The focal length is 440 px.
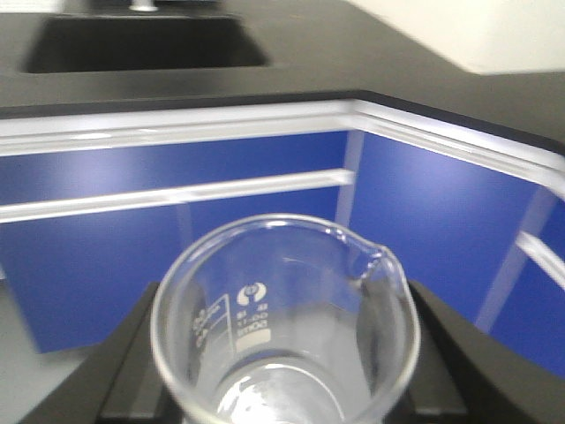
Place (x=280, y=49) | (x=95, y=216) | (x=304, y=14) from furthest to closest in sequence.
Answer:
(x=304, y=14), (x=280, y=49), (x=95, y=216)

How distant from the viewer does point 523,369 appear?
0.250 ft

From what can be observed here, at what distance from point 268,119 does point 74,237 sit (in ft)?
1.529

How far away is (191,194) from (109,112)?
0.764 ft

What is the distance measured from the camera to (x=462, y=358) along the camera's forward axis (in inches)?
3.24

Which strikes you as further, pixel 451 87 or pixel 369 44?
pixel 369 44

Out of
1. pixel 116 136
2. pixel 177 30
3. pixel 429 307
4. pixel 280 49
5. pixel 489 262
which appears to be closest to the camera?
pixel 429 307

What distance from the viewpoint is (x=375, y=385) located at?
10.3 cm

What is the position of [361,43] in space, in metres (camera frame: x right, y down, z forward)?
(0.203, -0.400, 1.144)

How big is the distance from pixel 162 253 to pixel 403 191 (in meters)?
0.555

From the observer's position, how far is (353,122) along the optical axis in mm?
933

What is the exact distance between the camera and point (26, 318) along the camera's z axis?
0.996 metres

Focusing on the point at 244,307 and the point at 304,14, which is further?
the point at 304,14

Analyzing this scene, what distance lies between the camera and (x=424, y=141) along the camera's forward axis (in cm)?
89.5

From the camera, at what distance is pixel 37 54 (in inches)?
38.24

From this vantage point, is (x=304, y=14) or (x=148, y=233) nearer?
(x=148, y=233)

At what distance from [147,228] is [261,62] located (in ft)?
1.524

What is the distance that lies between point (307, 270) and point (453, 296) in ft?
3.440

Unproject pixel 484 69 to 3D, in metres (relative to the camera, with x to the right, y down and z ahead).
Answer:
(0.460, -0.295, 1.014)

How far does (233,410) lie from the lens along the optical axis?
11.8cm

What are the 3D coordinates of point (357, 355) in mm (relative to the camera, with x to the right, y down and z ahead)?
(19, 41, 115)

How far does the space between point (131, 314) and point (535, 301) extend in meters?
0.994

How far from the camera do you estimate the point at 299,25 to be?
4.129 ft
